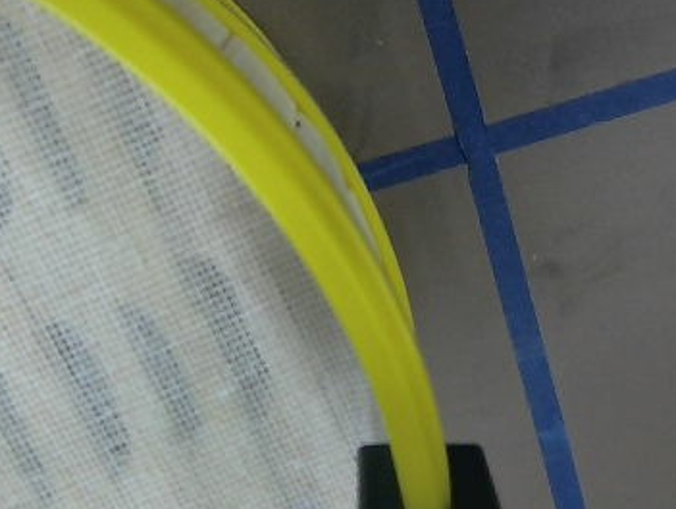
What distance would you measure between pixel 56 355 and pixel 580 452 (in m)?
0.194

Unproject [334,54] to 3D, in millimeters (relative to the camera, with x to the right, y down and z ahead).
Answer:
(-1, -61, 270)

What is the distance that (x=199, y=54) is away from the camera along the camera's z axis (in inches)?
4.19

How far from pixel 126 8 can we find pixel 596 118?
20.5 cm

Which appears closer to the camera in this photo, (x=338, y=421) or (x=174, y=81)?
(x=174, y=81)

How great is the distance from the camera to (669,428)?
310 mm

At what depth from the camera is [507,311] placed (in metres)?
0.296

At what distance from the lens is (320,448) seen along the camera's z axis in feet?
0.621

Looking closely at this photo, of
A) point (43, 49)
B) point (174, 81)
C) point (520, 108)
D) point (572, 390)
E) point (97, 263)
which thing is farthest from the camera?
point (572, 390)

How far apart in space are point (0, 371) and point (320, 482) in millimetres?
70

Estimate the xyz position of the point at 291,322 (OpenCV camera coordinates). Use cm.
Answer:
(-0.9, 1.4, 18.1)

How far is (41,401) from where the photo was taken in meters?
0.189

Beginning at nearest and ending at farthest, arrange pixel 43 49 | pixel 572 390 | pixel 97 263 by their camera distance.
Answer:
pixel 43 49
pixel 97 263
pixel 572 390

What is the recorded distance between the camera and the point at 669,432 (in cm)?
31.0

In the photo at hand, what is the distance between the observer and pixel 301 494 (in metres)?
0.194

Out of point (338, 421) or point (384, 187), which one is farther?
point (384, 187)

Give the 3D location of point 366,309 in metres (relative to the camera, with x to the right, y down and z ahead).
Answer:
(0.004, 0.007, 0.119)

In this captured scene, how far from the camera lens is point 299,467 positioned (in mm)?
191

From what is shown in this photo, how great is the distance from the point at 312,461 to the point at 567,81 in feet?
0.490

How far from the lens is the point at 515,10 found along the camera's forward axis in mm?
268

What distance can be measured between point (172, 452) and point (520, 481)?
0.161 metres

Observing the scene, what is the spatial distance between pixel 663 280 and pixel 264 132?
0.722ft

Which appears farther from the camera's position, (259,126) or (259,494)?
(259,494)
